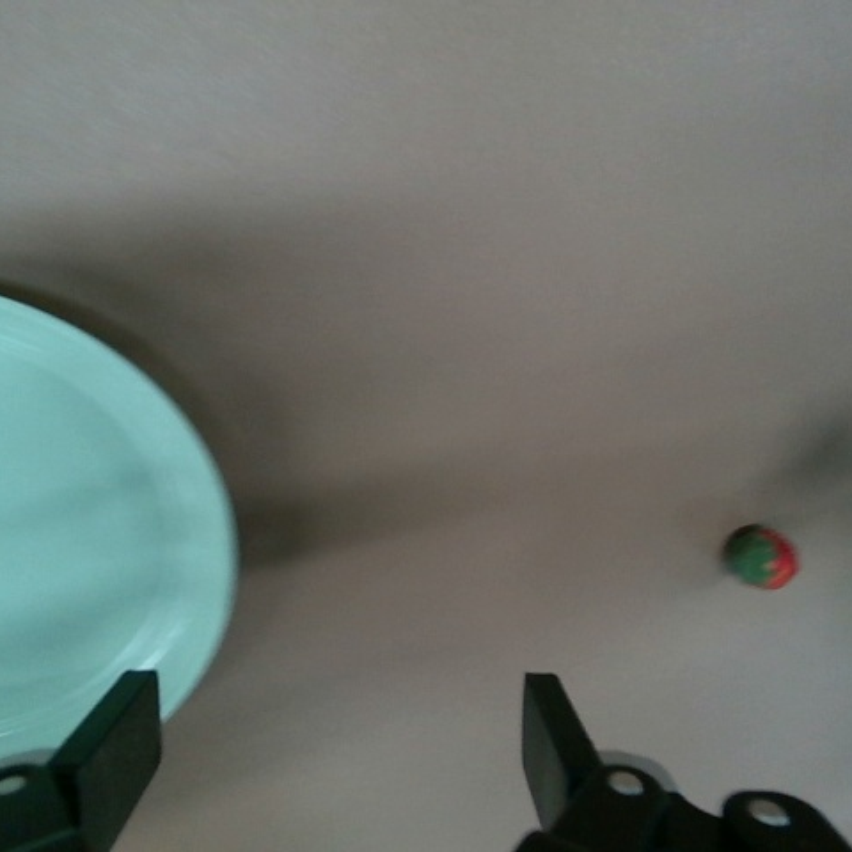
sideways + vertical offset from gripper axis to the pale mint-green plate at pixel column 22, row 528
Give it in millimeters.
119 to the left, then 22 up

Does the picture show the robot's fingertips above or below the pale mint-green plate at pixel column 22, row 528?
below

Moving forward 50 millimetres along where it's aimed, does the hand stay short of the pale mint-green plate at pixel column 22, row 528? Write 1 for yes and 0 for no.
1

